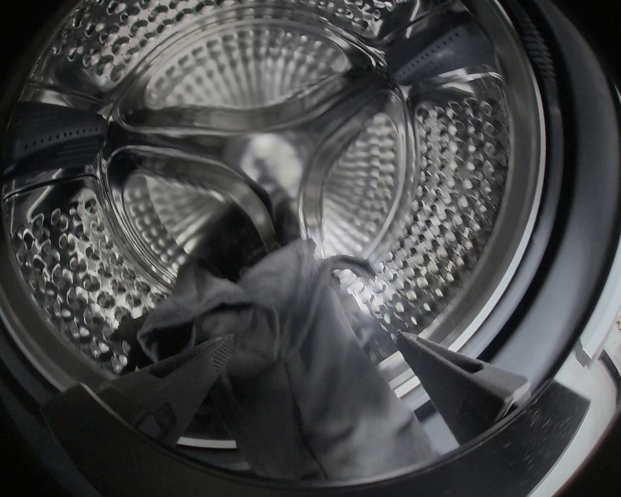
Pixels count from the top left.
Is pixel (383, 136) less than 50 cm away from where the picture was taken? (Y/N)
Y

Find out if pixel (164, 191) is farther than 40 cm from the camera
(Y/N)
N

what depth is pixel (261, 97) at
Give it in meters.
0.157 m, roughly.

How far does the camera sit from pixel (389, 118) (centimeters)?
Maybe 20.6 cm.

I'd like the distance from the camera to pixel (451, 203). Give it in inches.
Roughly 7.5 in.

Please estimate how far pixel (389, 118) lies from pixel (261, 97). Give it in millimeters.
approx 186 mm

